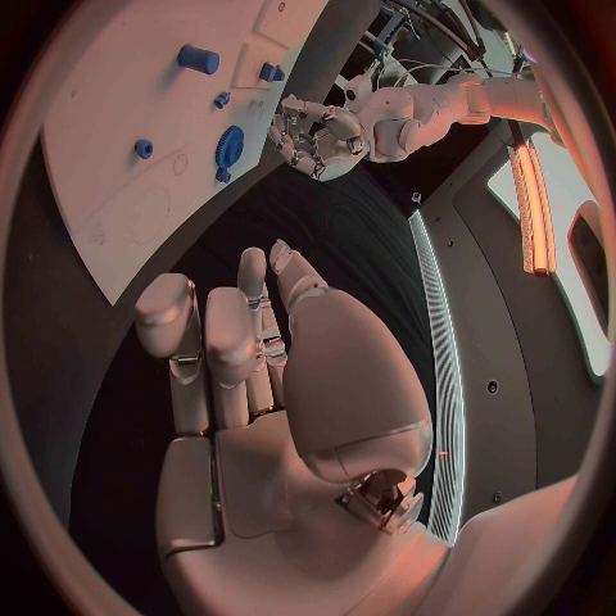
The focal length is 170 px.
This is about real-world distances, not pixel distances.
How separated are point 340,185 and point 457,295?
144.2cm

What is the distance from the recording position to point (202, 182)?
0.216 metres

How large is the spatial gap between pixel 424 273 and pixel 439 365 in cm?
99.6

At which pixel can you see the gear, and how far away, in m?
[229, 150], 0.210 m

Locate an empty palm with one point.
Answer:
(254,476)

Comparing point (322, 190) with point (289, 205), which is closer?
point (289, 205)

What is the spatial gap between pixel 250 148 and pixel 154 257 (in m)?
0.254

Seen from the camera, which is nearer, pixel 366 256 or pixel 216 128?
pixel 216 128

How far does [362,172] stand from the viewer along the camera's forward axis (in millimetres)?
2245

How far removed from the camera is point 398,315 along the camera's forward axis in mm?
1124

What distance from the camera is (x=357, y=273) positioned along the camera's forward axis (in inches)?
41.52

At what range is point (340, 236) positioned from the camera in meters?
1.134

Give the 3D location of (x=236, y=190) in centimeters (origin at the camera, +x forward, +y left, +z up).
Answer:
(36.1, 16.2, 22.7)

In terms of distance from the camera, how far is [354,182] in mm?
1822

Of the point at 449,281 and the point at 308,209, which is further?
the point at 449,281

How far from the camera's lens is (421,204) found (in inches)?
94.04

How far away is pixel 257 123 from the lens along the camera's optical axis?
250 millimetres

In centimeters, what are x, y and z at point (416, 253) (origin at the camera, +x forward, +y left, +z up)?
(199.3, -152.0, 59.0)

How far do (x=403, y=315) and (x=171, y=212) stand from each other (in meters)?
1.359
